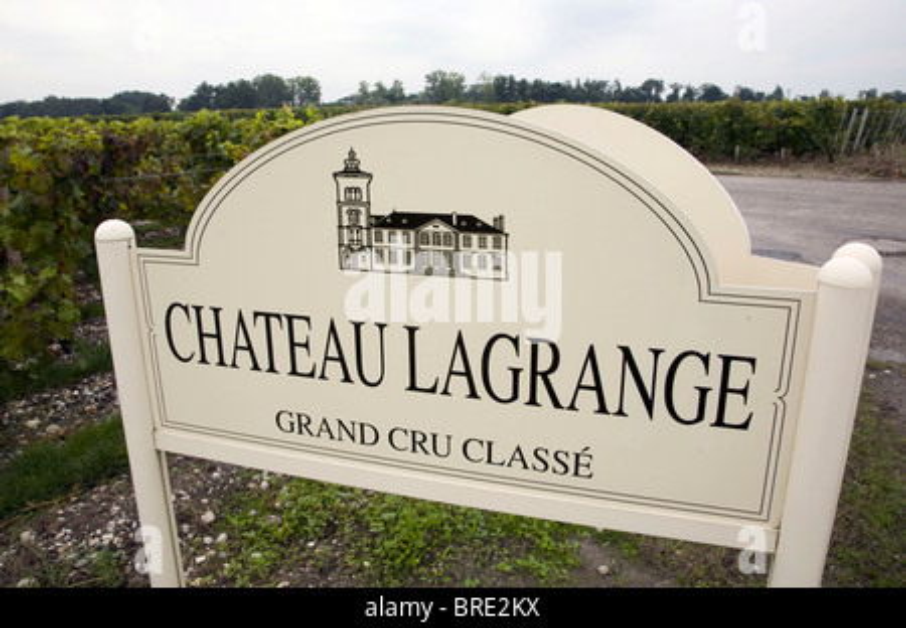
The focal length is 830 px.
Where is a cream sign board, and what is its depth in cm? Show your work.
Position in the image: (480, 325)
Endpoints: (105, 282), (860, 349)
Size in pixels = √((860 - 105)² + (349 - 282)²) = 758 px
True size ≈ 150.0 cm
Depth = focal length × true size / size in pixels = 830 × 150.0 / 758 = 164.2 cm
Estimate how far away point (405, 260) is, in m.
1.639
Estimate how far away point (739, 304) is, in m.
1.489
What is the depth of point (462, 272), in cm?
160.1
